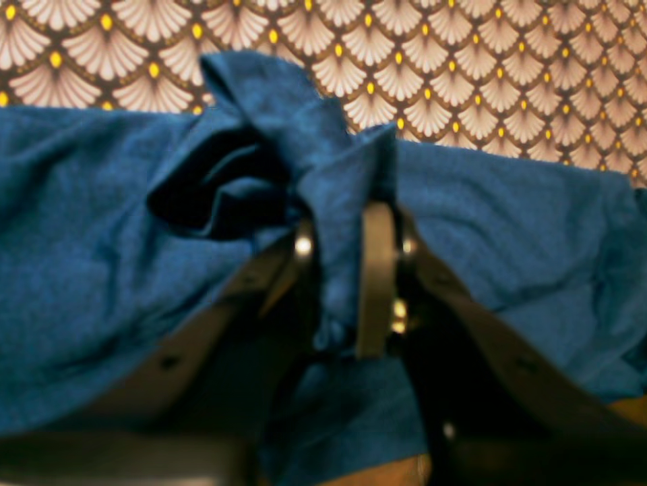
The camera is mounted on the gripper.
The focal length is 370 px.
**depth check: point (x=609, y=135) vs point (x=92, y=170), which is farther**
Point (x=609, y=135).

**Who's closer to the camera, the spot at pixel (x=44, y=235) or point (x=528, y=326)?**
The spot at pixel (x=44, y=235).

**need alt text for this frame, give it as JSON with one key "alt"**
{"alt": "Dark gripper pinching a bunched-up blue cloth, with a fan-patterned surface behind it"}

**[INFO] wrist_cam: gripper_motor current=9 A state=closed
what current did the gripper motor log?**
9 A

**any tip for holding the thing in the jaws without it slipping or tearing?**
Grip a thick fold, pull gently

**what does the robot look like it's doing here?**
It seems to be picking up or folding a piece of cloth.

